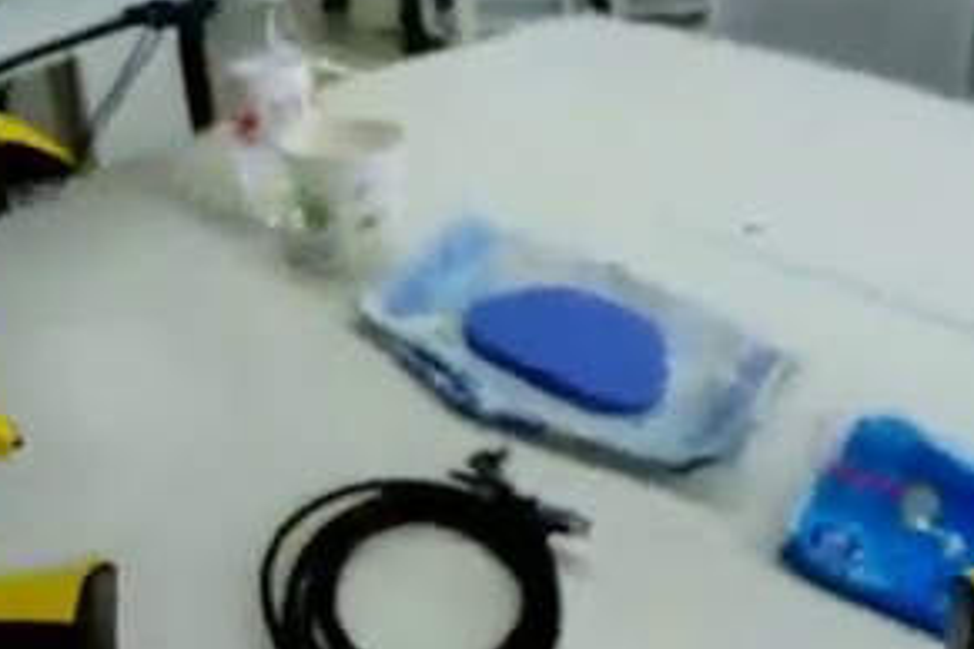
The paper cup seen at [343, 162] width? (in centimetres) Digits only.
6
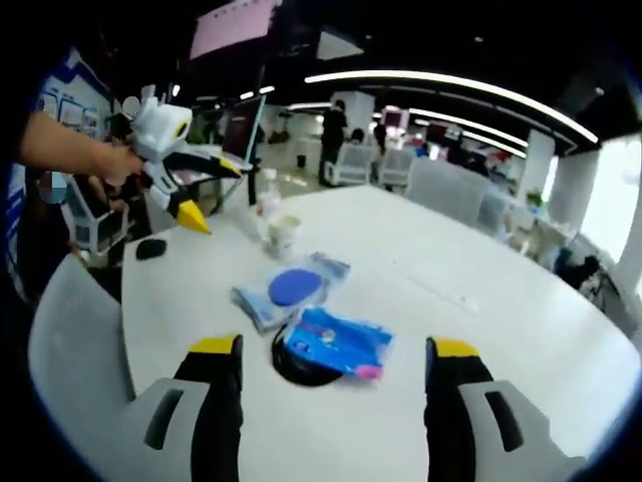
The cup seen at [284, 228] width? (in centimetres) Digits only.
6
